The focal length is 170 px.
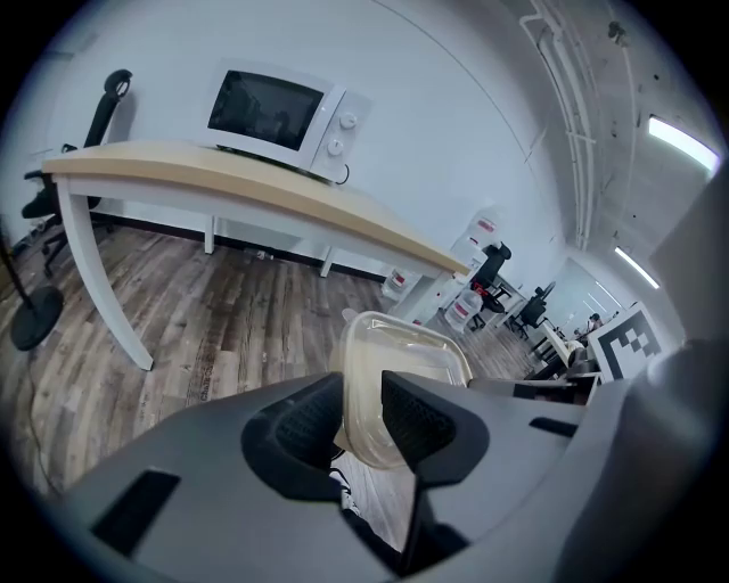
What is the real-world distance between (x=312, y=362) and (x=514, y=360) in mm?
2956

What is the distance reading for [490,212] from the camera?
160.8cm

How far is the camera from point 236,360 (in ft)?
2.183

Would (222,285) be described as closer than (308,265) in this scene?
Yes

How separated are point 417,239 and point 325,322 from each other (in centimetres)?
92.5

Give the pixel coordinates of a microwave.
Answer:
[280, 115]

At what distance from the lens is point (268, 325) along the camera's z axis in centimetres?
89.9

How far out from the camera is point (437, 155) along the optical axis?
3.890 ft

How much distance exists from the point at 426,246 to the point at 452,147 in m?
1.549

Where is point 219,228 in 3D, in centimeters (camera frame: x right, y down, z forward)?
(-113.0, -46.9, 108.6)

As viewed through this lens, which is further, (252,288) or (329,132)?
(252,288)

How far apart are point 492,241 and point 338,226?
8.042 ft

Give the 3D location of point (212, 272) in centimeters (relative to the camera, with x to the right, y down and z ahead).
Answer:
(-102.6, -10.4, 95.5)

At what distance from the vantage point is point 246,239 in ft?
4.007

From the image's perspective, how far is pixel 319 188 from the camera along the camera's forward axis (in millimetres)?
317

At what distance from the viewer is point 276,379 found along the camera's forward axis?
696mm

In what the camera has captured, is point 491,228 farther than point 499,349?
No

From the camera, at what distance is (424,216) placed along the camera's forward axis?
1.540 meters
